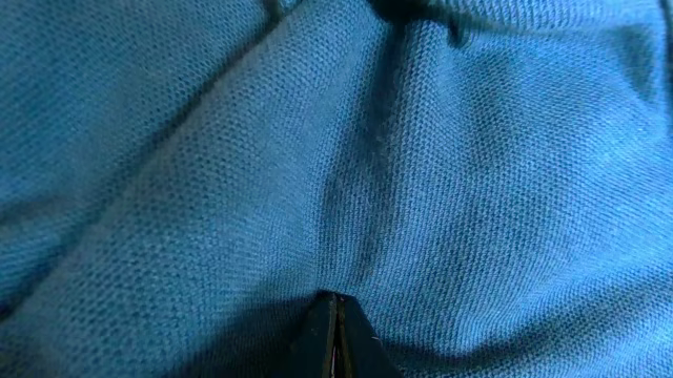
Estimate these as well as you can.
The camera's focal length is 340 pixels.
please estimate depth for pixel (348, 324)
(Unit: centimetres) Roughly 7.3 cm from the viewpoint.
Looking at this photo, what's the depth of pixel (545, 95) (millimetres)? Depth: 99 mm.
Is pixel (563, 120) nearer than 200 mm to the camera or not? Yes
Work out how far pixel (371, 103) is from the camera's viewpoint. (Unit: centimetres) Looks like 9.7 cm.
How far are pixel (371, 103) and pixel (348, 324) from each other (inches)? I'd say 2.3 in.
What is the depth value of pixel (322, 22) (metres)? Approximately 0.085 m.
